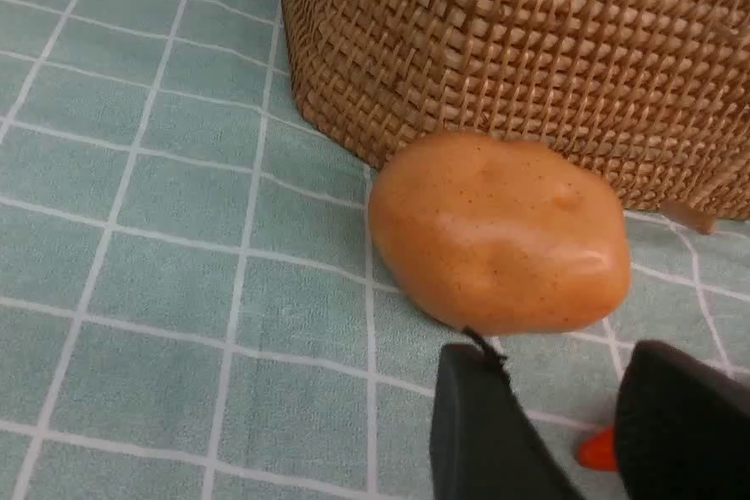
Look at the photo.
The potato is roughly 80 mm across.
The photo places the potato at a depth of 232 mm.
